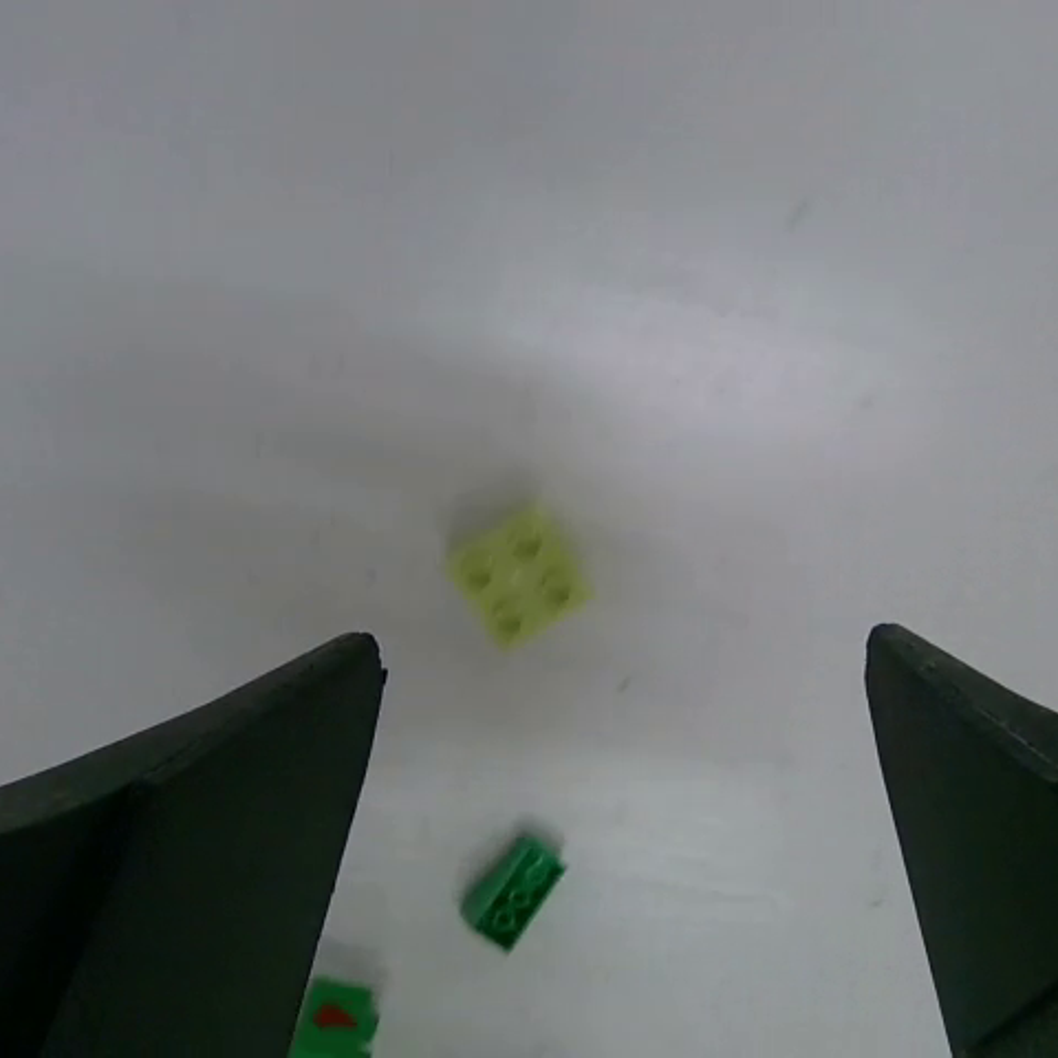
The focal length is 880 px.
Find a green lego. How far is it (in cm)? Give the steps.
Location: (503, 902)
Edges: (481, 934), (545, 844)
Apparent size = √((545 - 481)² + (934 - 844)²) = 110 px
Physical size ≈ 3.5 cm
Distance from the camera = focal length · physical size / apparent size = 880 · 3.5 / 110 = 28.0 cm
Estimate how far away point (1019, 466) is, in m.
0.304
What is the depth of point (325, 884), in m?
0.122
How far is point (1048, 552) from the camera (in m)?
0.311
